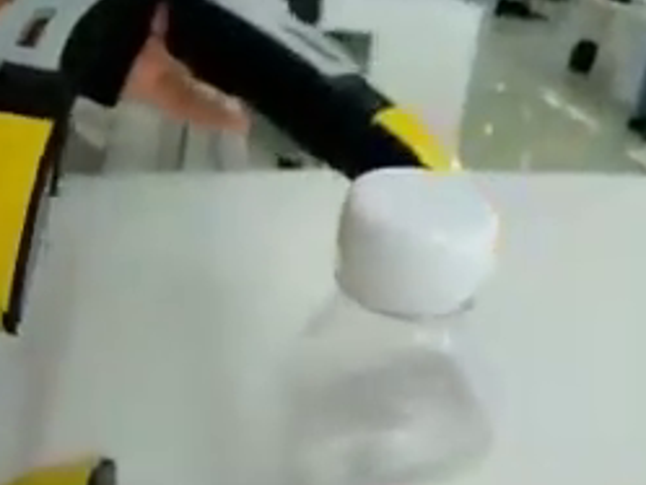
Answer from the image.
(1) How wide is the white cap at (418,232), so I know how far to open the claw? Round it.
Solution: 3 centimeters.
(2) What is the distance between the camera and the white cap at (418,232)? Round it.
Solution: 10 centimeters.
